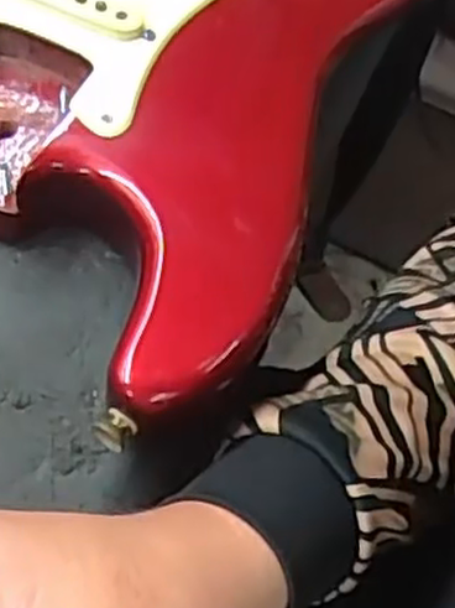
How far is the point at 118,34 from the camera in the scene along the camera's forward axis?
381 millimetres

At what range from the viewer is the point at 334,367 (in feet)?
1.193

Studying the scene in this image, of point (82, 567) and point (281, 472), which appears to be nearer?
point (82, 567)

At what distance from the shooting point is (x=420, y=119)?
3.384ft

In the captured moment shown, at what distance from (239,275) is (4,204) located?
104 mm

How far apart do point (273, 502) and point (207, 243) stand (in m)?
0.097

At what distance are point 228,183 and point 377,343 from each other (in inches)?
3.48

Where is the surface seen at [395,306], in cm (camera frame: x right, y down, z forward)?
(7.0, 0.1, 39.3)

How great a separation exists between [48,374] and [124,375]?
0.048 m

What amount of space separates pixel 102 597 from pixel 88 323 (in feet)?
0.480

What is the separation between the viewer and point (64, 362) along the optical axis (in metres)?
0.349

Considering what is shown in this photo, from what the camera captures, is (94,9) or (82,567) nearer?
(82,567)

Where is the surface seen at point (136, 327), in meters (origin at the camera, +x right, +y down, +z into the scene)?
(-0.033, 0.008, 0.317)

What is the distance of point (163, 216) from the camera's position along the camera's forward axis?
34.0 cm

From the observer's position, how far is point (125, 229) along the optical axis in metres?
0.352

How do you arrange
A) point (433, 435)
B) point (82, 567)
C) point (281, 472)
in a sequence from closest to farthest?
point (82, 567) → point (281, 472) → point (433, 435)

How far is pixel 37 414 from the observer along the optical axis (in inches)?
13.26

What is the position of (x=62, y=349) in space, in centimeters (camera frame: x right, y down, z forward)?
(-6.6, 1.8, 35.1)

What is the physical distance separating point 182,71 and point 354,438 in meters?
0.169

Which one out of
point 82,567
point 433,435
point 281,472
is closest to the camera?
point 82,567

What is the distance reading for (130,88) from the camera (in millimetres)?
365

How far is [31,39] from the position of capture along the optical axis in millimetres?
385

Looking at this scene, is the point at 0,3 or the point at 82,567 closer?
the point at 82,567
